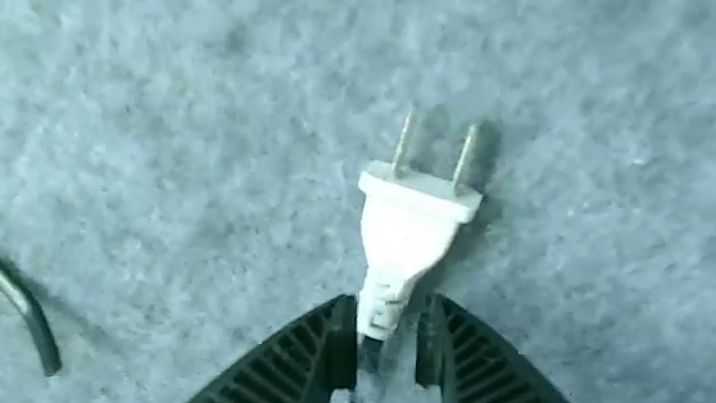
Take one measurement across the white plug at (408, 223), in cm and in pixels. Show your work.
Physical size ≈ 2.0 cm
Endpoints: (364, 193), (446, 250)
Size in pixels = √((446 - 364)² + (250 - 193)²) = 100 px
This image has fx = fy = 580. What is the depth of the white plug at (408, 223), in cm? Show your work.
Depth = focal length · physical size / size in pixels = 580 · 2.0 / 100 = 11.6 cm
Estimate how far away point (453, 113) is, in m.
0.118
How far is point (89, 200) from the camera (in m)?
0.146
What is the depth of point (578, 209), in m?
0.119
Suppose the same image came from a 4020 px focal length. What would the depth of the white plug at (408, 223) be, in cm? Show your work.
Depth = focal length · physical size / size in pixels = 4020 · 2.0 / 100 = 80.4 cm
